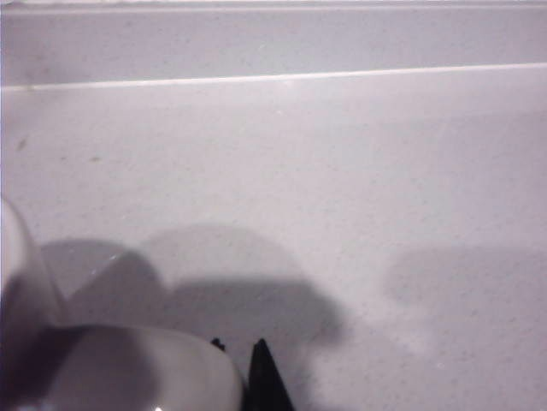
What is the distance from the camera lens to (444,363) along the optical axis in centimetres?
15.8

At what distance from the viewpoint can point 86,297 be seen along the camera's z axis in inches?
6.63

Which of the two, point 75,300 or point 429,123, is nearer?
point 75,300

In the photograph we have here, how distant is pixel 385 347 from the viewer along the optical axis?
16.2cm

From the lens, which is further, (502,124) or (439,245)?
(502,124)

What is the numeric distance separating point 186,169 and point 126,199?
38 mm

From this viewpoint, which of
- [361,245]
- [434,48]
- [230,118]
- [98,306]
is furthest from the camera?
[434,48]

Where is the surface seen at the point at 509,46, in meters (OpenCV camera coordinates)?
(0.196, -0.133, 0.330)

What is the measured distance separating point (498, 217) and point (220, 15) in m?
0.217

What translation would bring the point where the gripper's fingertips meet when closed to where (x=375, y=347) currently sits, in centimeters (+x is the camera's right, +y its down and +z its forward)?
(4.9, 2.2, 6.5)

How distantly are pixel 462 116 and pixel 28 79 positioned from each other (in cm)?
31.0

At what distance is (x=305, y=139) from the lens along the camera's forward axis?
25.7cm

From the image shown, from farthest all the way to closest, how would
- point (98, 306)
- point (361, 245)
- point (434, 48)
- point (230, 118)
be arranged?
point (434, 48), point (230, 118), point (361, 245), point (98, 306)

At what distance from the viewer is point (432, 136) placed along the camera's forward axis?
268 mm

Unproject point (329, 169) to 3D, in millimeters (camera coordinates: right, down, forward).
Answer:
(31, -21, 237)

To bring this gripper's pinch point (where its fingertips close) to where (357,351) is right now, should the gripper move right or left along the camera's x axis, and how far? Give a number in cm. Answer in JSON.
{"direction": "right", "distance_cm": 4.1}

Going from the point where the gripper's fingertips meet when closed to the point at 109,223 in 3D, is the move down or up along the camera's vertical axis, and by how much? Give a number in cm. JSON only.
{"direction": "up", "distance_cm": 2.7}

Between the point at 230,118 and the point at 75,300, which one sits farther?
the point at 230,118

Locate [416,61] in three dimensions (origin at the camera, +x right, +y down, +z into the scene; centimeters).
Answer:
(11.4, -11.8, 32.2)

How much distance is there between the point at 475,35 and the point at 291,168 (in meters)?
0.206

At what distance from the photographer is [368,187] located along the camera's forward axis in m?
0.229

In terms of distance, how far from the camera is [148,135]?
24.8 cm

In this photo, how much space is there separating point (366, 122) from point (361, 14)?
0.082 metres

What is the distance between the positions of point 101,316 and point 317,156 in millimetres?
150

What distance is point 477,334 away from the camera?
0.551ft

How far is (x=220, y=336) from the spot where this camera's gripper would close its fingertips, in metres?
0.069

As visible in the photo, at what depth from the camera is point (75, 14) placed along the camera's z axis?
249 mm
